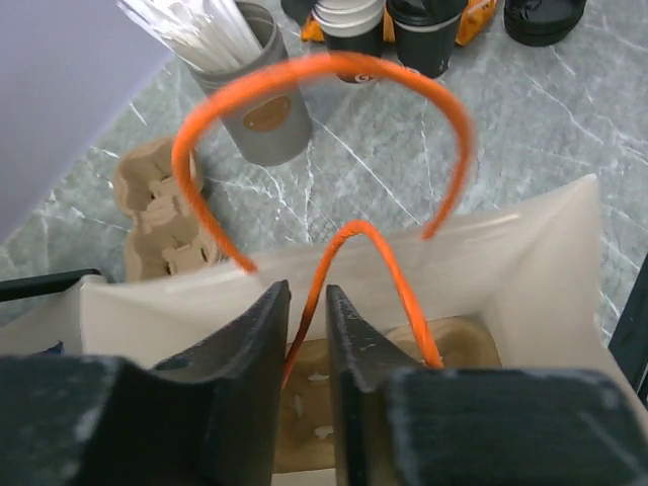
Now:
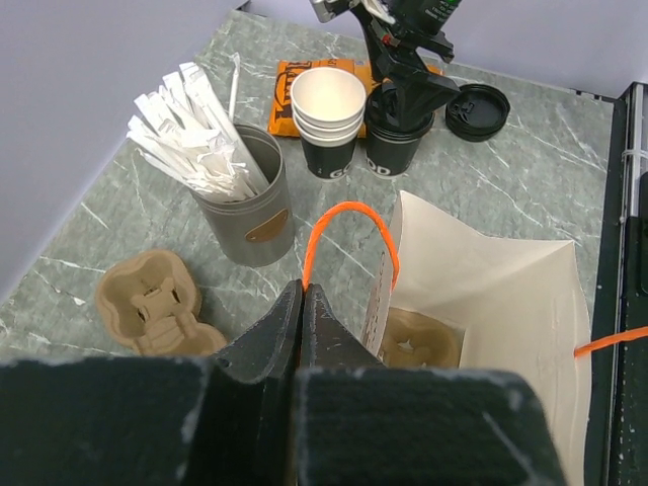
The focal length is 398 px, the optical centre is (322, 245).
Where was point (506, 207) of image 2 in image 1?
[560, 119]
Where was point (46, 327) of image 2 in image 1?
[84, 204]
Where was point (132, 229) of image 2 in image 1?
[165, 127]
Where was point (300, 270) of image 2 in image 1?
[308, 172]
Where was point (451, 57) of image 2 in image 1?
out of view
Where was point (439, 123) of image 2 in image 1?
[497, 26]
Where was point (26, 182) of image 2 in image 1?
[78, 74]
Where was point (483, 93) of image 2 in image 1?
out of view
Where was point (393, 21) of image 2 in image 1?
out of view
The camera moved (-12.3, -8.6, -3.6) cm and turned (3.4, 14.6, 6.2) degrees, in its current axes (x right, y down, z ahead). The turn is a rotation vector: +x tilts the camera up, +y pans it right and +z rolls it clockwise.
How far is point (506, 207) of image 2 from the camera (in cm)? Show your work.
Same point in image 1: (560, 119)
Lens distortion: small
Without the rotation = (560, 119) rotated by (-3.4, -14.6, -6.2) degrees = (424, 139)
Shift in x = 424 − 506 = -82 px
Pixels from centre = 424 − 322 = 102 px
Depth = (focal length × move right − pixels from centre × move ahead) / shift = (398 × (-12.3) − 102 × (-3.6)) / (-82) = (-4895.4 − (-367.2)) / (-82) = -4528.2 / (-82) = 55.2 cm
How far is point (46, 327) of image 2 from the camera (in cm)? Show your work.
Same point in image 1: (84, 204)
Lens distortion: small
Without the rotation = (84, 204) rotated by (-3.4, -14.6, -6.2) degrees = (-84, 259)
Shift in x = -84 − 46 = -130 px
Pixels from centre = -84 − 322 = -406 px
Depth = (focal length × move right − pixels from centre × move ahead) / shift = (398 × (-12.3) − (-406) × (-3.6)) / (-130) = (-4895.4 − 1461.6) / (-130) = -6357 / (-130) = 48.9 cm
